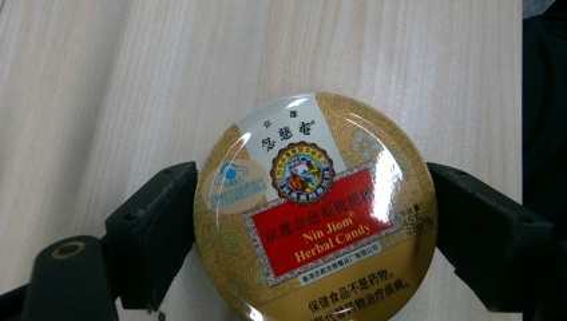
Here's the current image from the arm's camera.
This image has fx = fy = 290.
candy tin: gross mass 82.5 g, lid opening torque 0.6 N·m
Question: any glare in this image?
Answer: yes, some glare on the shiny lid

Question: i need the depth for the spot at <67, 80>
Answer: Maybe 11.0 centimeters.

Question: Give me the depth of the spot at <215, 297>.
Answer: Maybe 10.0 centimeters.

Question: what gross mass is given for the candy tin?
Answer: The candy tin's gross mass is given as 82.5 g.

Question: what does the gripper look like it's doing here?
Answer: grasping or releasing a round tin

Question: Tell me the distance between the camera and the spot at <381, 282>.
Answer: The depth is 6.9 centimeters.

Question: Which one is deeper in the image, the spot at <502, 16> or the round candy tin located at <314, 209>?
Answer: The spot at <502, 16> is further away.

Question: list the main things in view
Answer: round candy tin, black gripper fingers, wood-grain surface

